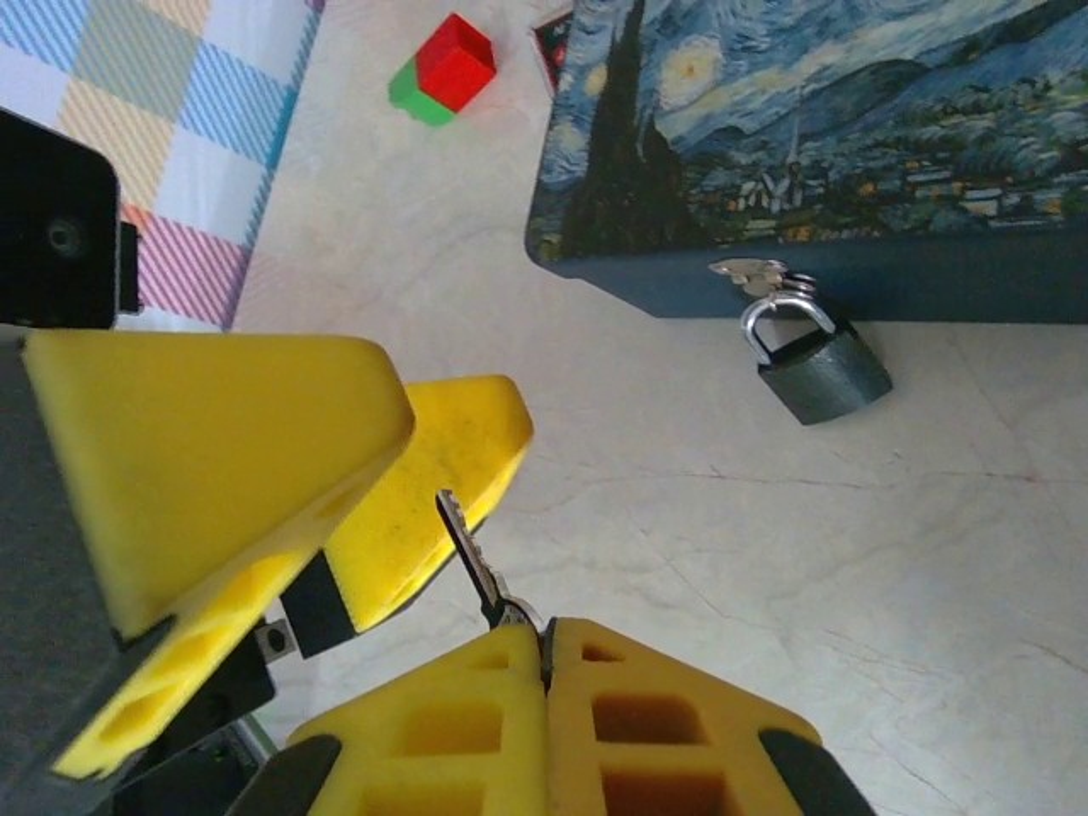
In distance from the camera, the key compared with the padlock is closer.
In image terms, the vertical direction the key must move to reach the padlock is up.
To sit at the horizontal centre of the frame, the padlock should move left.
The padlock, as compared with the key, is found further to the right in the image.
